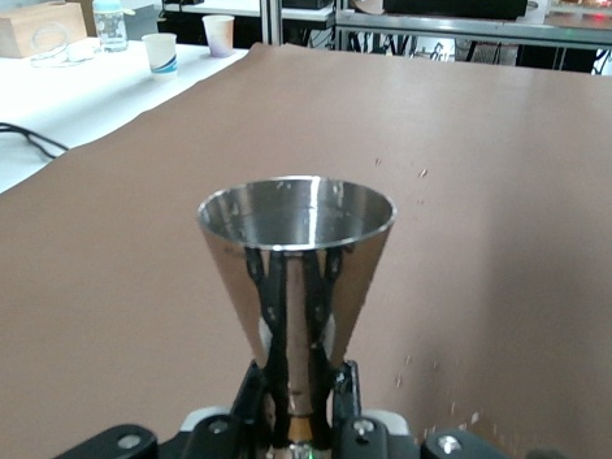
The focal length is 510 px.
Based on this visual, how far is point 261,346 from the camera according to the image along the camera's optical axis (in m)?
0.12

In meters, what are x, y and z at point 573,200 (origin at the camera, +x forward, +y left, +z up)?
(0.594, -0.327, 0.035)

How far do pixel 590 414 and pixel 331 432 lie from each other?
0.957 ft

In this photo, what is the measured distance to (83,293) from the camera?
1.513 ft

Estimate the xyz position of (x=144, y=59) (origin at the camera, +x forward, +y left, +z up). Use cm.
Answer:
(119.8, 38.0, 40.3)

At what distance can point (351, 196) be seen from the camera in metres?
0.13

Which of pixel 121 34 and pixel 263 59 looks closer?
pixel 263 59

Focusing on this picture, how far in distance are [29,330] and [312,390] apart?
37.6cm

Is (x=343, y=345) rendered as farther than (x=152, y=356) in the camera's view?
No

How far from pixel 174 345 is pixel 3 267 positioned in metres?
0.21

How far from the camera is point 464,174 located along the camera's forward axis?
2.151ft

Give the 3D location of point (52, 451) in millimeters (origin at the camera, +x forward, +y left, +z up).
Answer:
(329, 160, -140)

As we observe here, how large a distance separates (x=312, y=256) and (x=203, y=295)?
0.37 m

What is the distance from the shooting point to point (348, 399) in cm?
13.7

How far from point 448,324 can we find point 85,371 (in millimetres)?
287

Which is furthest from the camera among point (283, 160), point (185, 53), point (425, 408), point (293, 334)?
point (185, 53)

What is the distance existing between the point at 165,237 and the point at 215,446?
0.45 metres

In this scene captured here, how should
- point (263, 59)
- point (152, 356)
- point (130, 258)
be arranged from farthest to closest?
point (263, 59) > point (130, 258) > point (152, 356)

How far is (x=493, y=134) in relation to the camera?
0.78 m

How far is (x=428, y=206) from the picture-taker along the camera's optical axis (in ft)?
1.92

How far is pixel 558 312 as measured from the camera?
42.7 cm

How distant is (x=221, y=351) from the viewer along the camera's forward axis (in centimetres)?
39.9

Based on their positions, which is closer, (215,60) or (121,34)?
(215,60)
